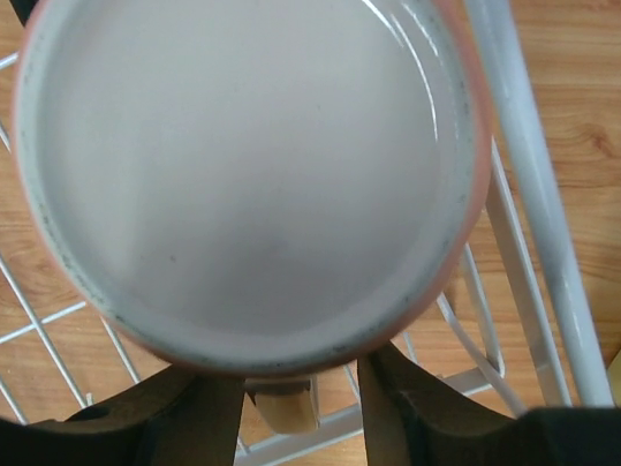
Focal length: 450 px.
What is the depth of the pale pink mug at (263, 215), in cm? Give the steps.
Actual size ~ 7.1 cm
Endpoints: (33, 215), (477, 215)
Size in pixels = 477 - 33 = 444 px
Distance = focal length * actual size / size in pixels = 450 * 7.1 / 444 = 7.2 cm
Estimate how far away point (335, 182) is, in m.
0.072
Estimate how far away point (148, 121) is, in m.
0.070
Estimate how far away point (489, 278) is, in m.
0.213
